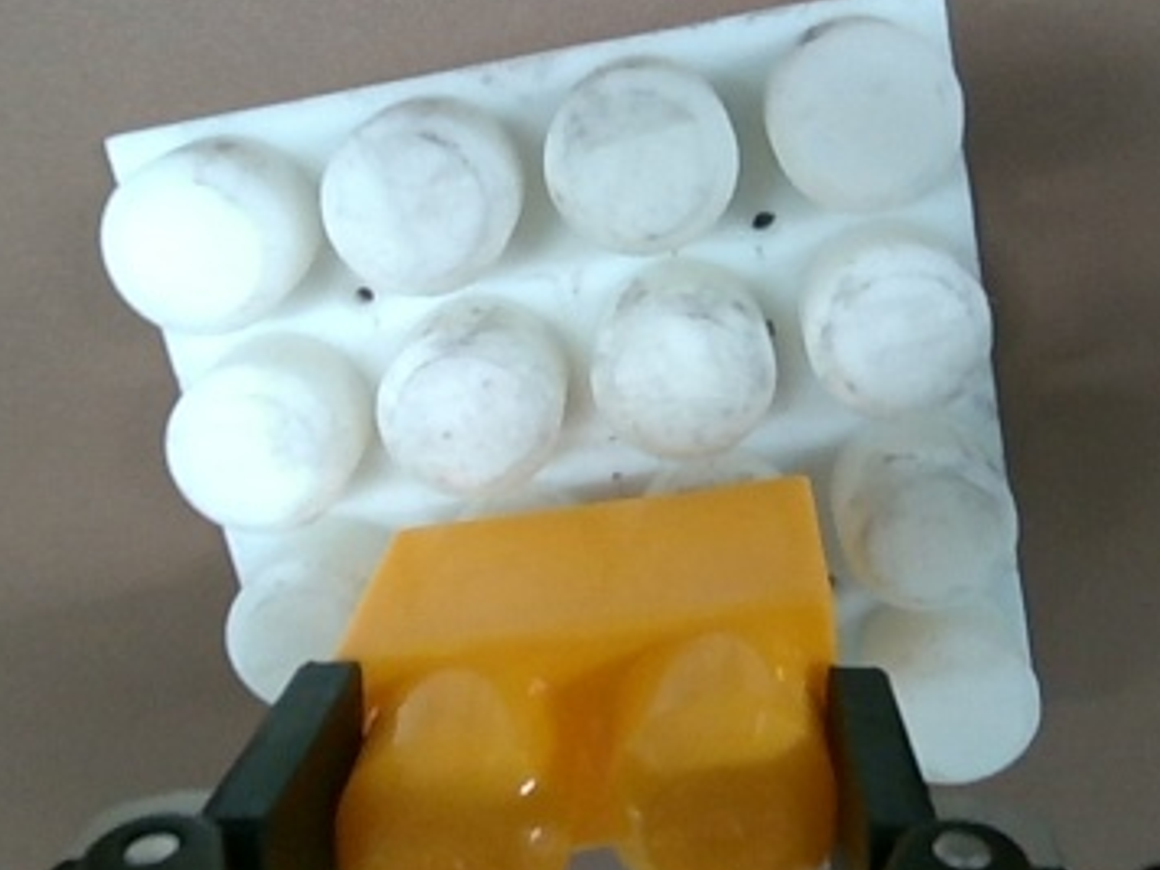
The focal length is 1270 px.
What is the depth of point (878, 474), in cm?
19.3
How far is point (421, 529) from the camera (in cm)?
18.3
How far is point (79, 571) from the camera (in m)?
0.216
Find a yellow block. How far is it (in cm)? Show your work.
Pixel: (601, 676)
Edge pixels: (366, 740), (823, 686)
Apparent size = sqrt((823 - 366)^2 + (740 - 686)^2) = 460 px
Real size ≈ 5.4 cm
Distance = focal length * real size / apparent size = 1270 * 5.4 / 460 = 14.9 cm
